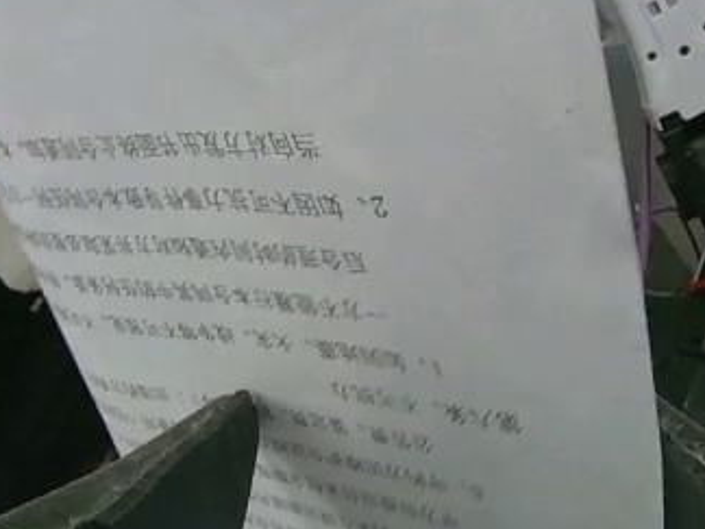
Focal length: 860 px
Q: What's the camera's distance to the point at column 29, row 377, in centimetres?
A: 113.0 cm.
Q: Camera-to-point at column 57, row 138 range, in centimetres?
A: 14.7 cm.
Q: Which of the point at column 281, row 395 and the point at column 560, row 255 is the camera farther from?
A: The point at column 281, row 395.
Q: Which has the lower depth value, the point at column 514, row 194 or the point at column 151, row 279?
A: The point at column 514, row 194.
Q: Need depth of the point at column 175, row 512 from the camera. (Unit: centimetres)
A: 11.0 cm.
